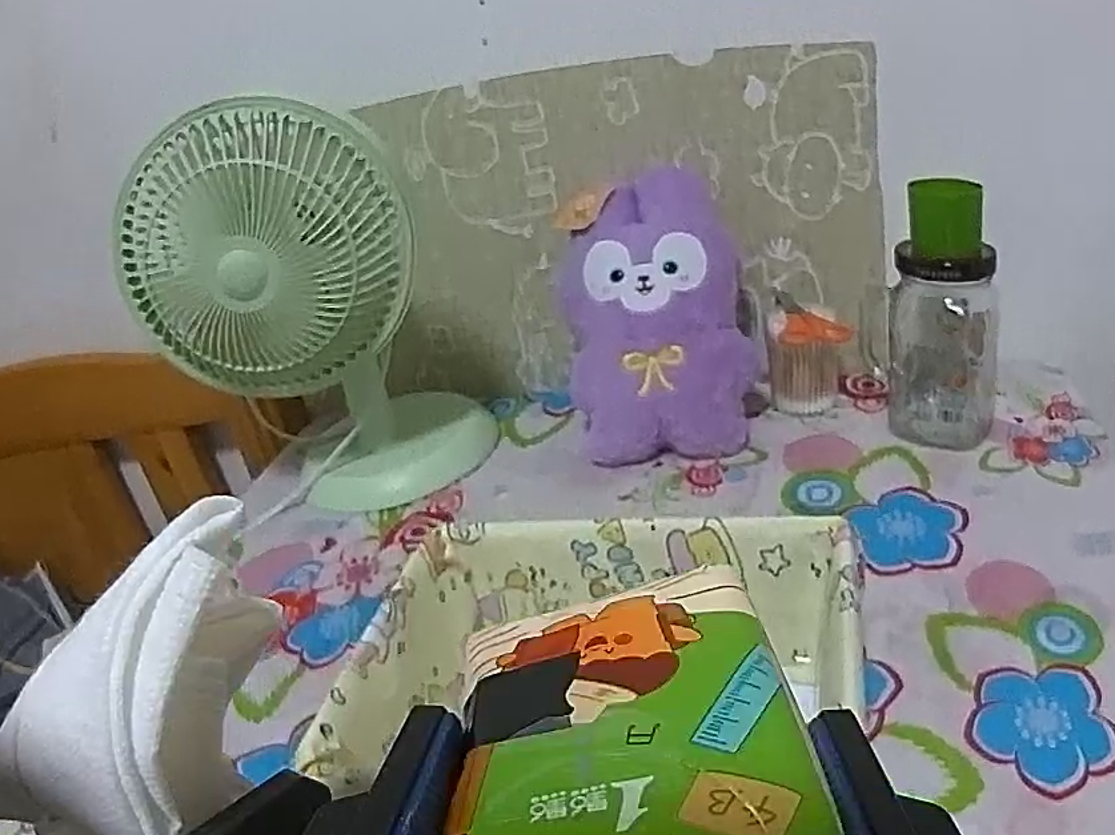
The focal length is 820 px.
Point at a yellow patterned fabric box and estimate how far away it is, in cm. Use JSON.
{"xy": [558, 569], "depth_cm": 37.9}
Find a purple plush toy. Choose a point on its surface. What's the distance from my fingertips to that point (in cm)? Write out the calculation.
Where the fingertips would meet: at (638, 746), depth ≈ 12.9 cm
Purple plush toy: at (660, 334), depth ≈ 56.8 cm
Ahead = object depth - fingertip depth = 56.8 - 12.9 = 43.9 cm
Right of the fingertips ≈ 1.9 cm
Down from the fingertips ≈ -16.7 cm
Straight-line distance = √(ahead² + right² + down²) = √(43.9² + 1.9² + (-16.7)²) = 47.0 cm
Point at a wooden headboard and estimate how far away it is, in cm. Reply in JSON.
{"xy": [53, 461], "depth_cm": 83.3}
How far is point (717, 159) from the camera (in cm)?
60.4
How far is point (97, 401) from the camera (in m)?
0.769
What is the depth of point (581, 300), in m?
0.594
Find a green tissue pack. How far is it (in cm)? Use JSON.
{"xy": [638, 753], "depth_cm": 10.4}
